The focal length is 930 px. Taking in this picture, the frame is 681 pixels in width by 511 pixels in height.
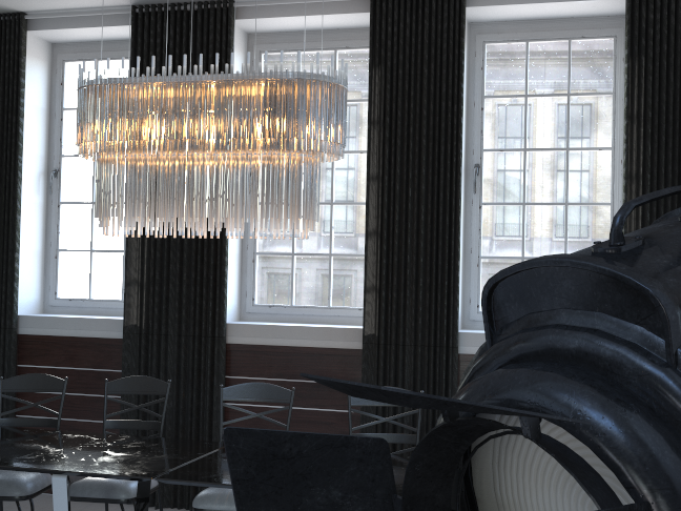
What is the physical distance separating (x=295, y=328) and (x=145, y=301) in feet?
3.38

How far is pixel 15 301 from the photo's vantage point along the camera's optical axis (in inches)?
253

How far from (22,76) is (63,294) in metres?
1.57

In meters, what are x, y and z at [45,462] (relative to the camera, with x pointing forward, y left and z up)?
(4.00, 1.26, -0.88)

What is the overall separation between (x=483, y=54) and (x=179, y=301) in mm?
2545

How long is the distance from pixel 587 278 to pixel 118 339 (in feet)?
19.5

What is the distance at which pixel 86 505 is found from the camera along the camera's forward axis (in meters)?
6.11

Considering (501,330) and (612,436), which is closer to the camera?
(612,436)

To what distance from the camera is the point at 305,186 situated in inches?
156

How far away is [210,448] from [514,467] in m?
3.86

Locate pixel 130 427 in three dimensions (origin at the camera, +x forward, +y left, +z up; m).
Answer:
(5.10, 1.14, -0.94)

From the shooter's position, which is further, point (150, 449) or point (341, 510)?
point (150, 449)

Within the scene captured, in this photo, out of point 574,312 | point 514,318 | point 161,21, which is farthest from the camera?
point 161,21

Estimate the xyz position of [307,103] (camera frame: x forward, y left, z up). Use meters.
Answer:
(3.97, 0.14, 0.65)

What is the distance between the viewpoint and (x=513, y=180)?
5.94 metres

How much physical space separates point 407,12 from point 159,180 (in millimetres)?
2337

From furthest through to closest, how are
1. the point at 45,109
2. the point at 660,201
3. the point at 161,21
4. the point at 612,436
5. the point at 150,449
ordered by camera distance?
the point at 45,109 > the point at 161,21 > the point at 660,201 > the point at 150,449 > the point at 612,436

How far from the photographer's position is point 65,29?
6.50 metres

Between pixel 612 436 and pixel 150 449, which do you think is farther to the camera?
pixel 150 449

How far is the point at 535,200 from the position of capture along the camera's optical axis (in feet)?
19.4

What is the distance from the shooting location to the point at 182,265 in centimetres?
612

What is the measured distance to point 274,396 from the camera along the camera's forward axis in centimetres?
492

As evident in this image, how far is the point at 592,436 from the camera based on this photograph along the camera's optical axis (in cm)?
54
